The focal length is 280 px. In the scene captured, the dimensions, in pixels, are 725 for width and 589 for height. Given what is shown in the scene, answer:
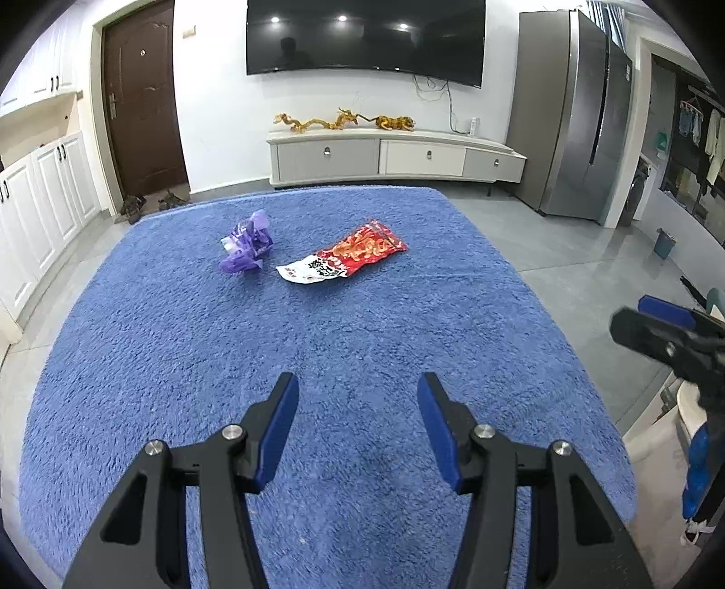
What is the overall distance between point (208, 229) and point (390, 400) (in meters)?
0.353

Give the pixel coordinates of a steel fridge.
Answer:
[580, 136]

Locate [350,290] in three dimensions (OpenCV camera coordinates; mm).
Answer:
(-9, -15, 273)

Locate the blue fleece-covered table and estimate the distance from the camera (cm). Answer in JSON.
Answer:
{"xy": [181, 345], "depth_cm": 21.3}

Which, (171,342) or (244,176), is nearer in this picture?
(171,342)

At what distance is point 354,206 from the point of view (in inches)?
16.52

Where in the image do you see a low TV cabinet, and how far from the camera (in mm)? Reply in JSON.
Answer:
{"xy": [399, 154], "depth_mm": 1489}

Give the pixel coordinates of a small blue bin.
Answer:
[665, 243]

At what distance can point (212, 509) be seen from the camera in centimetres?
4.5

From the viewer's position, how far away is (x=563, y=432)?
0.160m

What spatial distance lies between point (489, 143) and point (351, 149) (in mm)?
1028

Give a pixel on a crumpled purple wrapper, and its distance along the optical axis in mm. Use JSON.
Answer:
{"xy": [247, 247], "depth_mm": 283}

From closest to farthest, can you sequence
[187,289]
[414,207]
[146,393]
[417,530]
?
[417,530] → [146,393] → [187,289] → [414,207]

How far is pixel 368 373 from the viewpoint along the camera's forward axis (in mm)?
205

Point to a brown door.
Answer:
[141, 104]

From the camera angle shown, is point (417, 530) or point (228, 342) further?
point (228, 342)

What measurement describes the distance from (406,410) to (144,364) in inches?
8.98

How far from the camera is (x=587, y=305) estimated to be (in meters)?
0.972

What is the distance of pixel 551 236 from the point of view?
1.442 metres

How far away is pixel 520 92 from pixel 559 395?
2371 mm

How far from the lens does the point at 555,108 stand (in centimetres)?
117.3

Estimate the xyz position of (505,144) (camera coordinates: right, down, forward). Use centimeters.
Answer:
(121.5, -133.5, 178.9)

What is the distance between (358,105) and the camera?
56.96 inches
